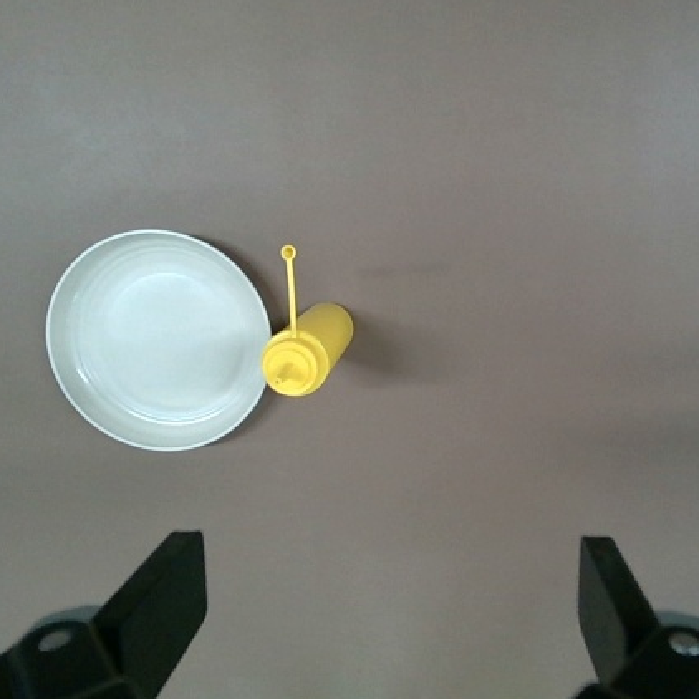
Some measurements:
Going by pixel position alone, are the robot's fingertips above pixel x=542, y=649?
Yes
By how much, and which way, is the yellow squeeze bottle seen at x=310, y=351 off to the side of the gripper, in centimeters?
7.3 centimeters left
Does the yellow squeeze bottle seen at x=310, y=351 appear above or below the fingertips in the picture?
Above
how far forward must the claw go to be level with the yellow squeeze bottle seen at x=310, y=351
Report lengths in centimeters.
Approx. 27.0 centimeters
